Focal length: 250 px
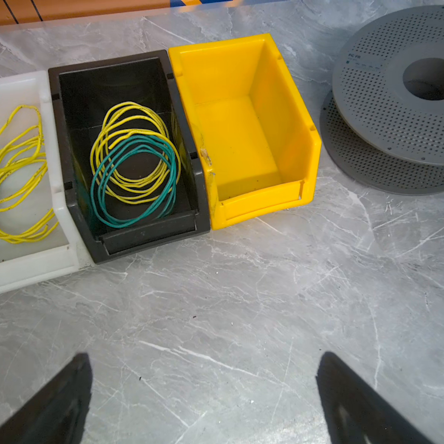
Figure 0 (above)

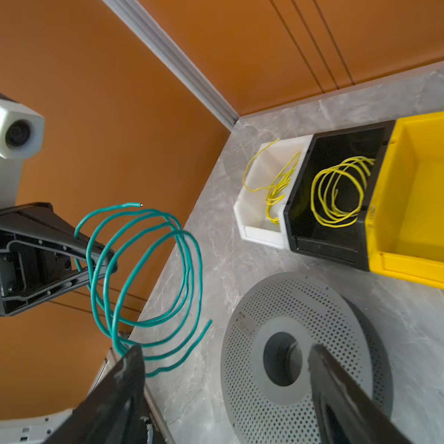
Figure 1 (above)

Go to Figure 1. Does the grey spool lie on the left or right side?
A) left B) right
B) right
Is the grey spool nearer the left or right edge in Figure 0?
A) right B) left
A) right
